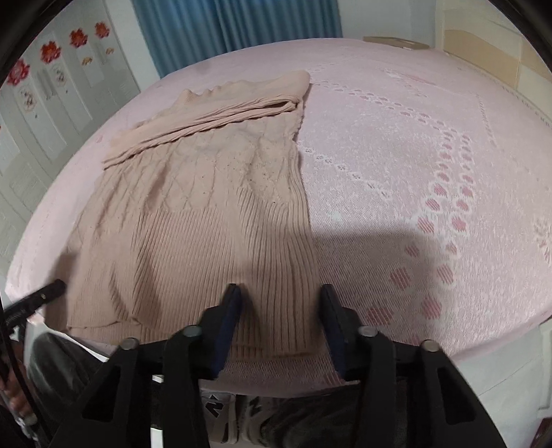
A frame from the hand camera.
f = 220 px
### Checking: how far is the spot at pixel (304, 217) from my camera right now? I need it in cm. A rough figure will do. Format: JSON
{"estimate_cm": 15}

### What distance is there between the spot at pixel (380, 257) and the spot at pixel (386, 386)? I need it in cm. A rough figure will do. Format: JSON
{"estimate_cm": 9}

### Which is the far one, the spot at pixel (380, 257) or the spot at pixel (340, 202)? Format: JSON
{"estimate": "spot at pixel (340, 202)"}

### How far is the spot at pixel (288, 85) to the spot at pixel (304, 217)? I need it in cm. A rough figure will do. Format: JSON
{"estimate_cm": 26}

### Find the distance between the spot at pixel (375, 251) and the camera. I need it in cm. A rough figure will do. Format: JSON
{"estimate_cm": 13}

